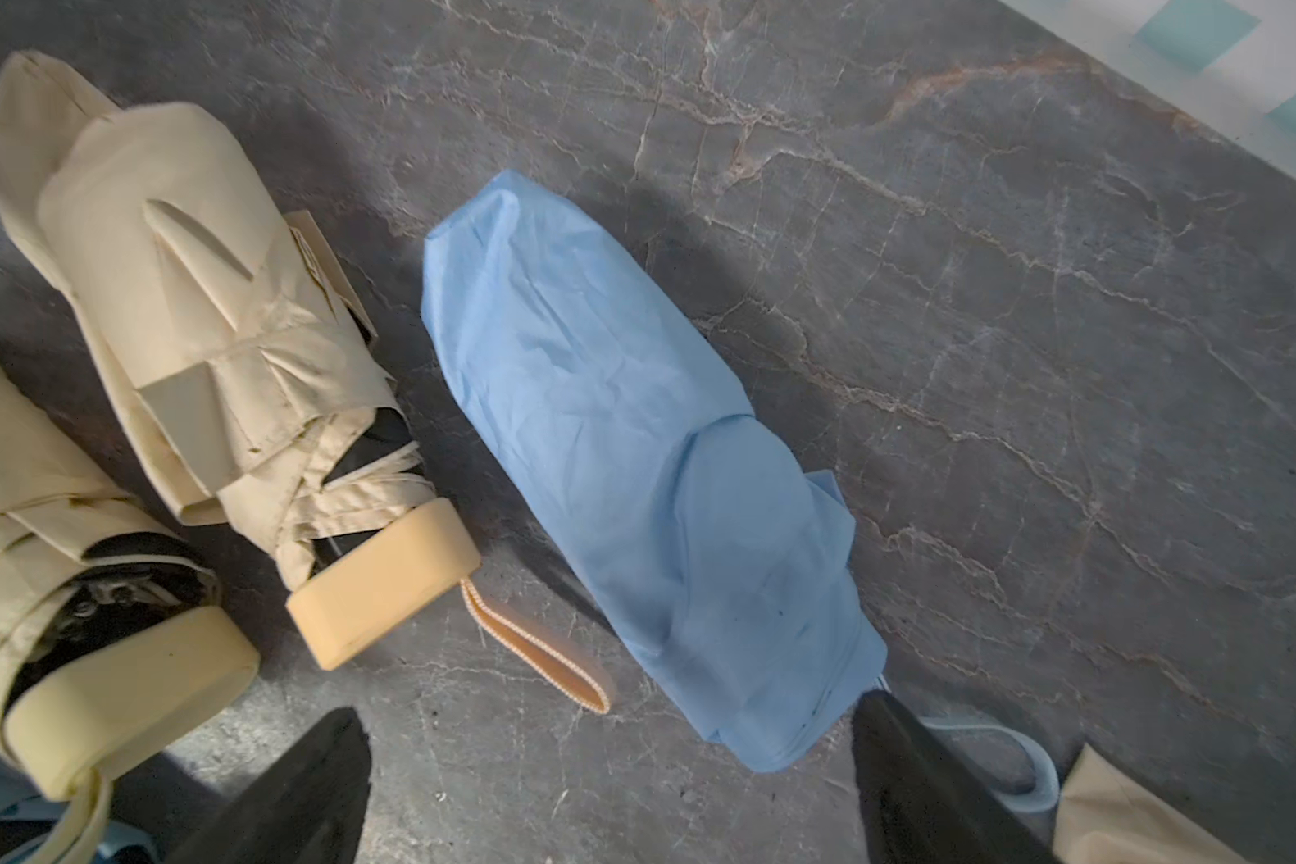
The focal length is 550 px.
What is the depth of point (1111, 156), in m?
0.212
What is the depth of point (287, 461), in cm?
16.2
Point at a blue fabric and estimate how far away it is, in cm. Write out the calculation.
Position in the image: (688, 520)
Opposite edges: (556, 544), (741, 387)
Size in pixels = √((741 − 556)² + (544 − 387)²) = 243 px
Real size ≈ 6.9 cm
Distance = focal length × real size ÷ size in pixels = 550 × 6.9 ÷ 243 = 15.6 cm
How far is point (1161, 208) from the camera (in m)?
0.208
